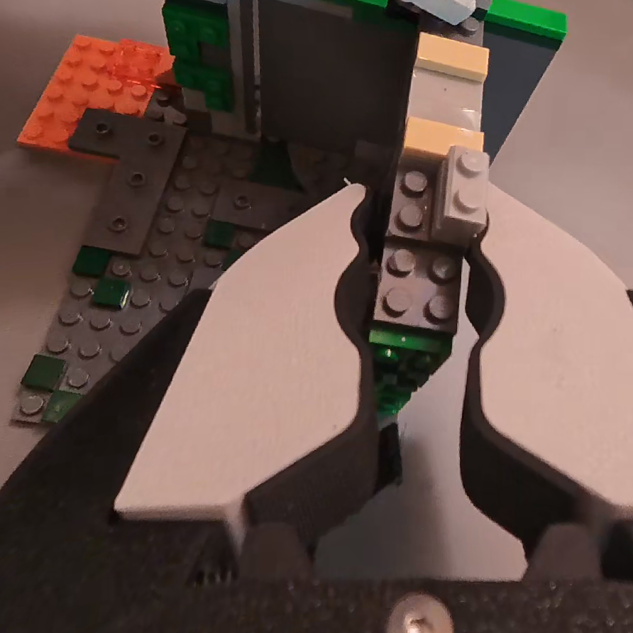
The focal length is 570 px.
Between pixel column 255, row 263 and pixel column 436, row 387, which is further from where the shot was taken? pixel column 436, row 387
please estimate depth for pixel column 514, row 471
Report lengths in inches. 2.7 inches
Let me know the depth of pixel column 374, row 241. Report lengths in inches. 4.8 inches
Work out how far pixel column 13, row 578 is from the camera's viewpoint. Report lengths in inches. 2.7 inches
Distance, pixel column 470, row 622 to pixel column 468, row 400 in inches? 1.1 inches
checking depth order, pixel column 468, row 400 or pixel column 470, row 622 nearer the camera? pixel column 470, row 622
